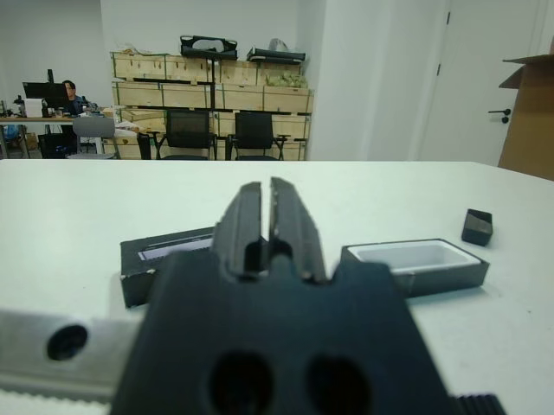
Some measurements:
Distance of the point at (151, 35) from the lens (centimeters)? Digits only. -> 207.9
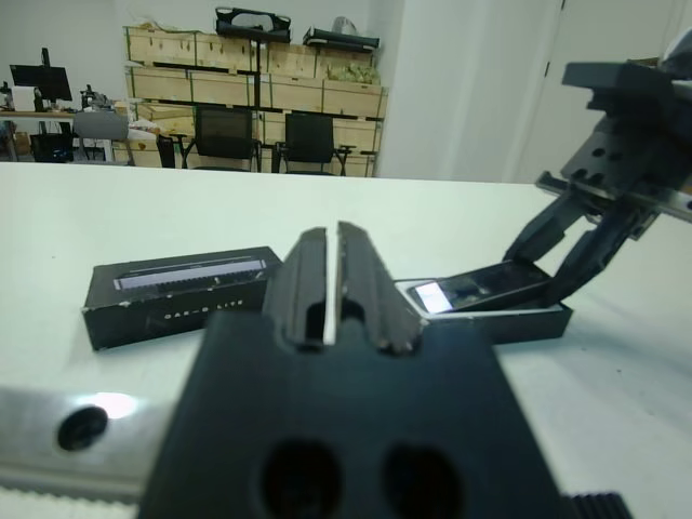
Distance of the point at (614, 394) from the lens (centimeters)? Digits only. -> 18.1
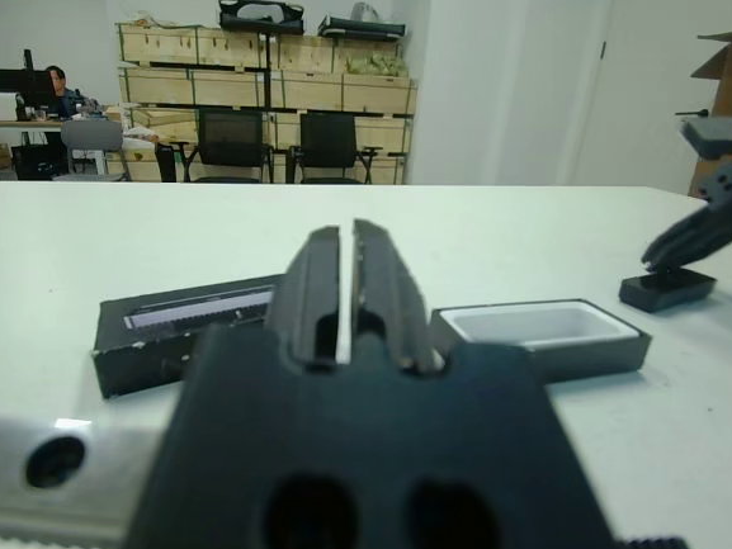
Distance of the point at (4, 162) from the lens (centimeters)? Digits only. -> 203.7
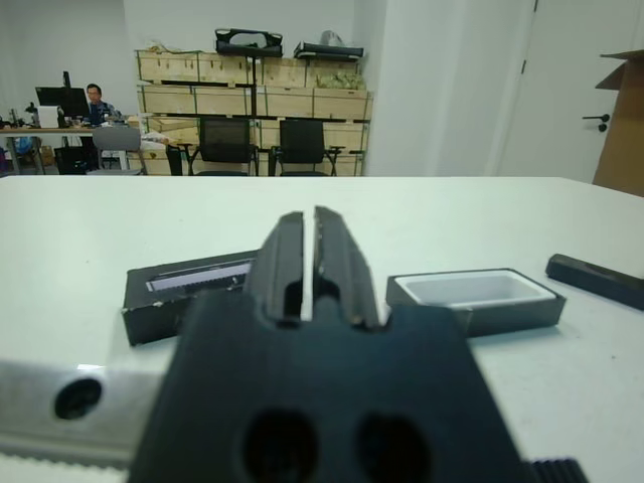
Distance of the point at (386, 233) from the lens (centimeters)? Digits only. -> 38.1
